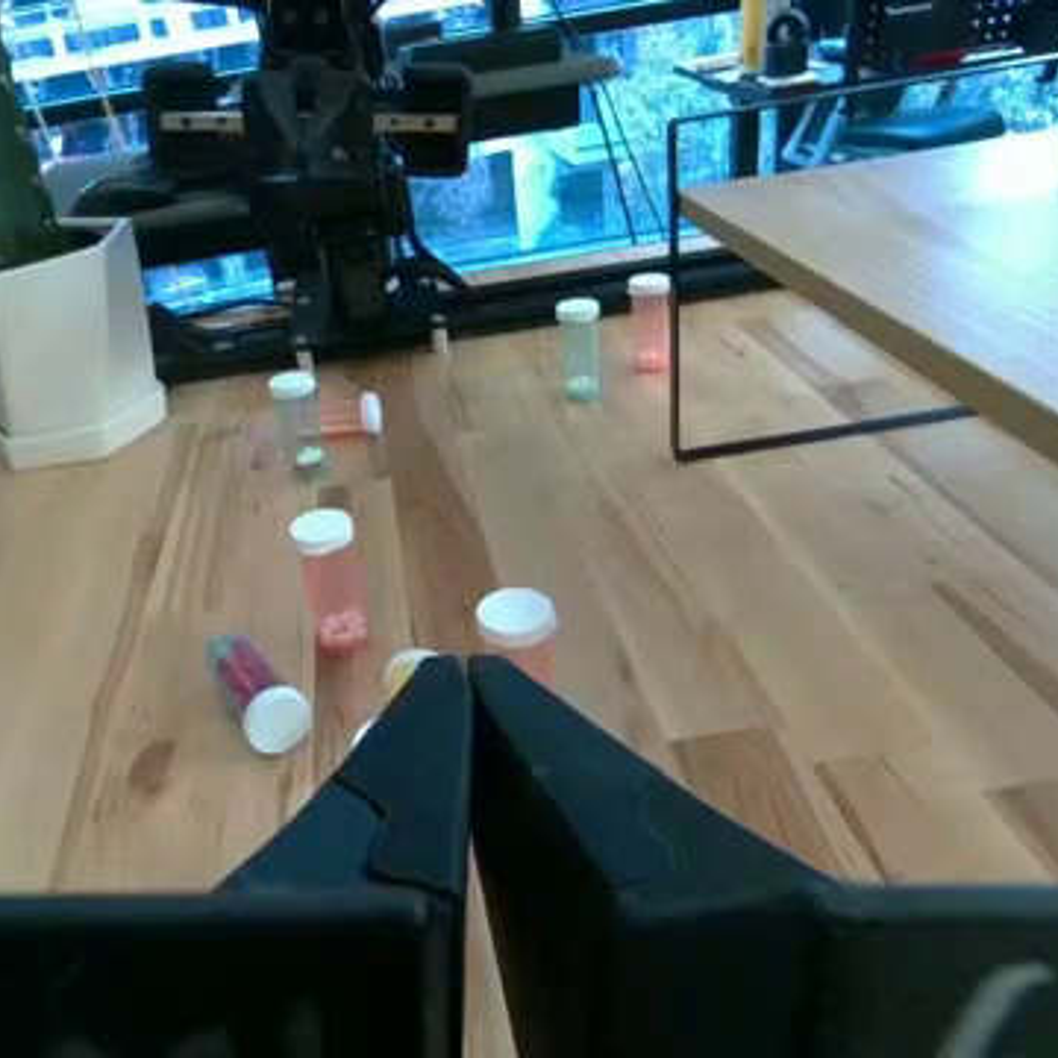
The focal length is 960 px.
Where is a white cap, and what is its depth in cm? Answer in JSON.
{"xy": [515, 612], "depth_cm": 33.0}
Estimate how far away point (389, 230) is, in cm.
73.2
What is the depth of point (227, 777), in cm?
36.7
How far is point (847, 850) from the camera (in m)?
0.298
